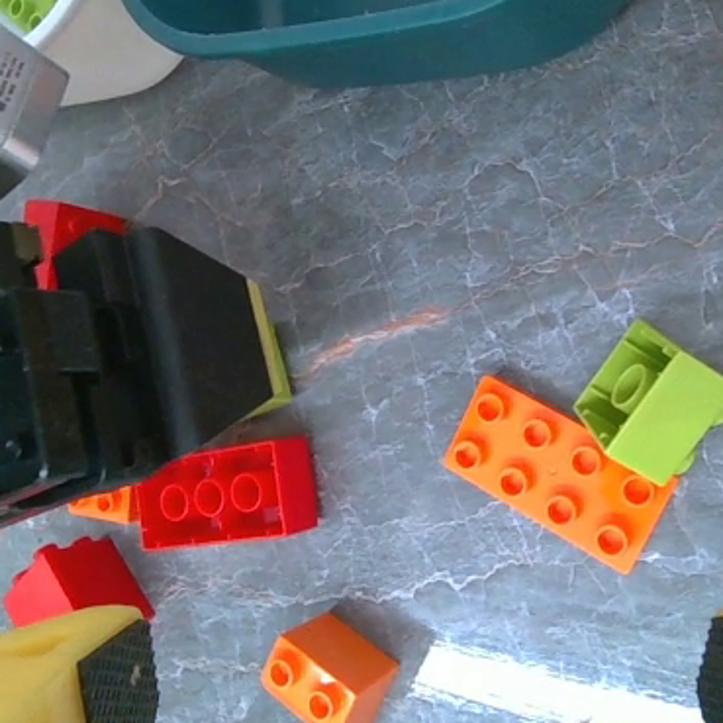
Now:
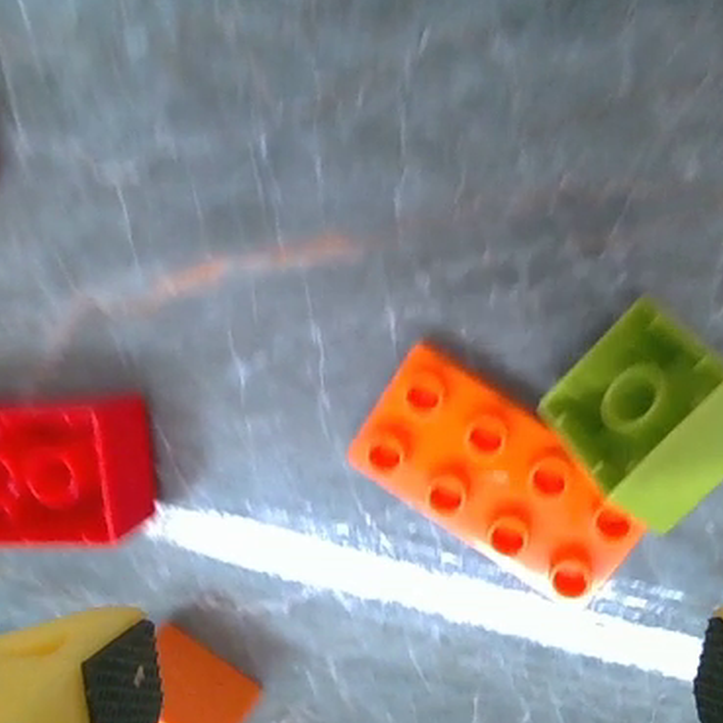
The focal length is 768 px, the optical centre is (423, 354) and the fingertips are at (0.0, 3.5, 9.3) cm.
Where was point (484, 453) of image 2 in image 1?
[537, 447]
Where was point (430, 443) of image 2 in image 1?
[497, 444]
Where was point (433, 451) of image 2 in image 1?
[501, 450]
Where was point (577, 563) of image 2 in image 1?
[615, 527]
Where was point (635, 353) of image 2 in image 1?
[633, 357]
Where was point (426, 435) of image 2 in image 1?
[494, 439]
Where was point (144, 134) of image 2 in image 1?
[303, 260]
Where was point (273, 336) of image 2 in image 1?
[392, 386]
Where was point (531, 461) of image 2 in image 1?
[571, 449]
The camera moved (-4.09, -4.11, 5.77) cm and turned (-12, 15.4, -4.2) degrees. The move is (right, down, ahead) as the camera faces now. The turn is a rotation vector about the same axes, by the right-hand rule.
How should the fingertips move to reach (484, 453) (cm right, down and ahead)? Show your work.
In image 1: (537, 447)
Lens distortion: small
Without the rotation = (537, 447) rotated by (12, -15.4, 4.2) degrees = (328, 285)
Disparity in y = 285 - 453 = -168 px
Pixels from centre = 285 - 354 = -69 px
Depth = (focal length · move down - pixels from centre · move ahead) / disparity = (768 · (-4.11) - (-69) · 5.77) / (-168) = (-3156.48 - (-398.13)) / (-168) = -2758.35 / (-168) = 16.4 cm
Right of the camera = (x - centre x) · depth / focal length = (484 - 423) · 16.4 / 768 = 1.3 cm
Down from the camera = (y - centre y) · depth / focal length = (453 - 354) · 16.4 / 768 = 2.1 cm
Offset = (right, down, depth) - fingertips = (1.3, 2.1, 16.4) - (0.0, 3.5, 9.3) = (1.3, -1.4, 7.1) cm
Would the fingertips close on that exact spot? no
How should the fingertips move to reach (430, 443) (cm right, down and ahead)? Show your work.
In image 1: (497, 444)
Lens distortion: small
Without the rotation = (497, 444) rotated by (12, -15.4, 4.2) degrees = (288, 279)
Disparity in y = 279 - 443 = -164 px
Pixels from centre = 279 - 354 = -75 px
Depth = (focal length · move down - pixels from centre · move ahead) / disparity = (768 · (-4.11) - (-75) · 5.77) / (-164) = (-3156.48 - (-432.75)) / (-164) = -2723.73 / (-164) = 16.6 cm
Right of the camera = (x - centre x) · depth / focal length = (430 - 423) · 16.6 / 768 = 0.2 cm
Down from the camera = (y - centre y) · depth / focal length = (443 - 354) · 16.6 / 768 = 1.9 cm
Offset = (right, down, depth) - fingertips = (0.2, 1.9, 16.6) - (0.0, 3.5, 9.3) = (0.2, -1.6, 7.3) cm
Would the fingertips close on that exact spot? no
